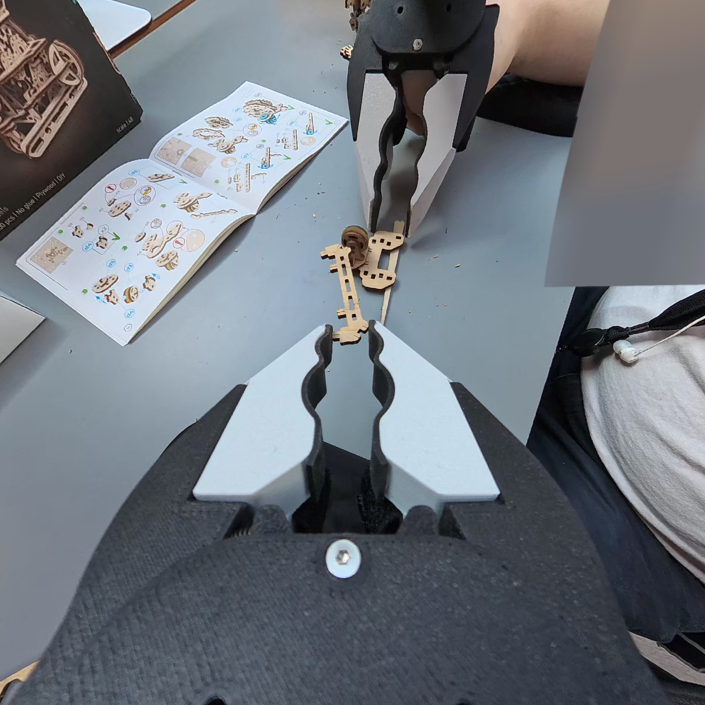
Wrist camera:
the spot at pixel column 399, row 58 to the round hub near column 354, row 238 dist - 0.119 m.
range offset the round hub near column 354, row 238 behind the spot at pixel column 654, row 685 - 0.180 m.
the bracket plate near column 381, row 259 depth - 0.244 m.
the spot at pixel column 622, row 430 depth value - 0.255 m.
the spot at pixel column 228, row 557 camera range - 0.050 m.
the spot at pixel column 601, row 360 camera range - 0.285 m.
